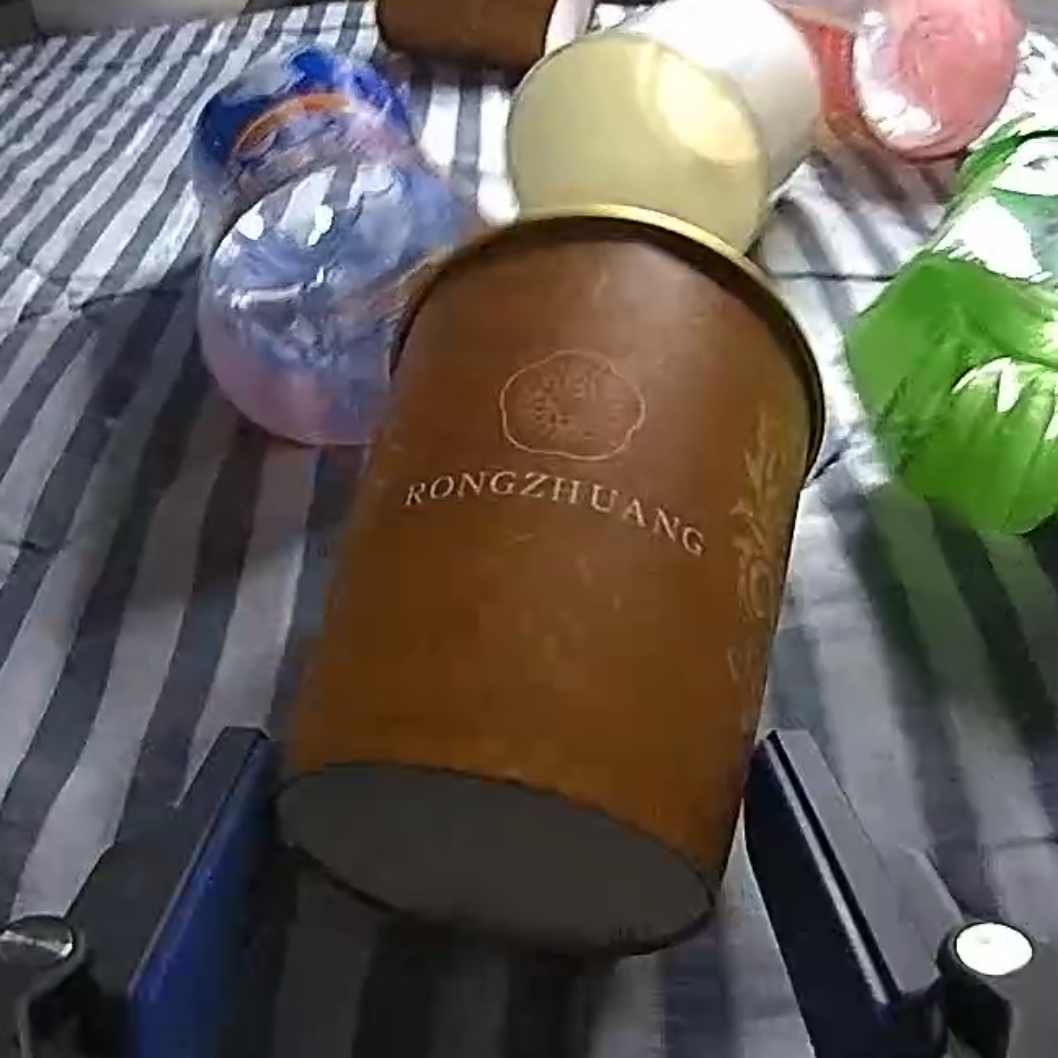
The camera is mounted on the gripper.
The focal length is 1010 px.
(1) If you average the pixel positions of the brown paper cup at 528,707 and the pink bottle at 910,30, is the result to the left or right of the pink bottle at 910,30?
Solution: left
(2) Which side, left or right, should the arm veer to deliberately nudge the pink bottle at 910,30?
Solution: right
